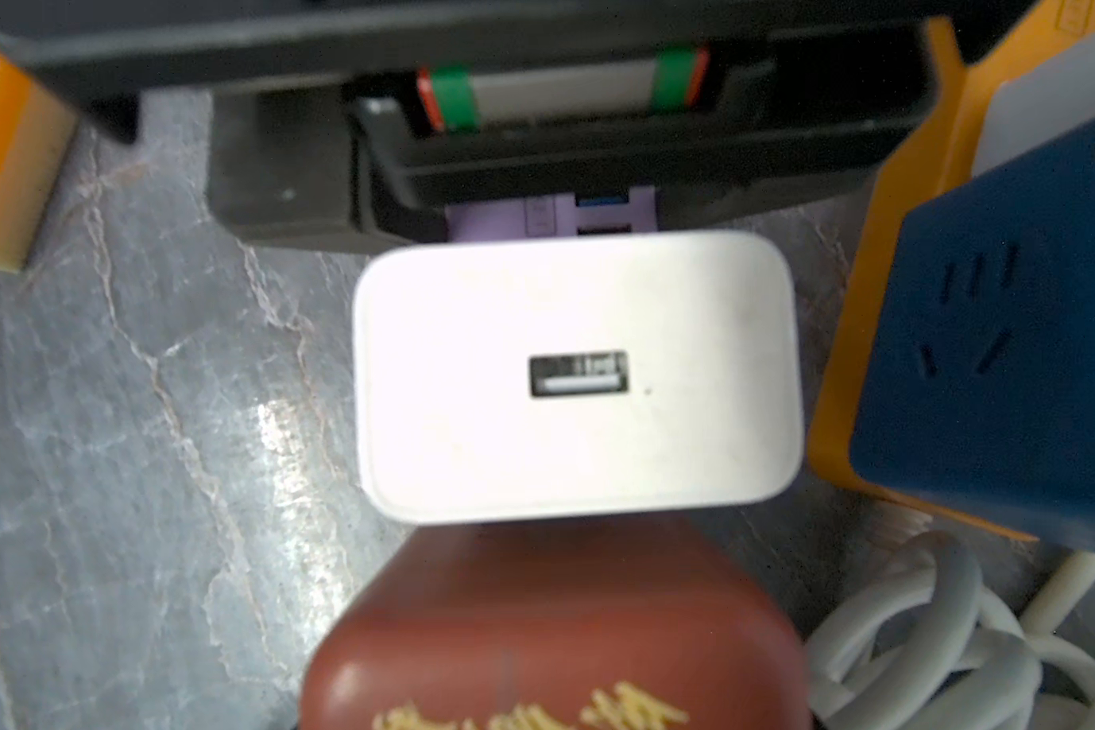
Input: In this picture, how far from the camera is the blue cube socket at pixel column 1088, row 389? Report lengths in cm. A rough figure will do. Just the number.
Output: 7
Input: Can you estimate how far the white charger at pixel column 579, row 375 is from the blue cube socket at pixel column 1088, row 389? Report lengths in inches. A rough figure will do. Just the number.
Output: 3
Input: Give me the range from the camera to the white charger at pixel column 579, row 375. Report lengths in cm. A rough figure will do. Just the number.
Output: 7
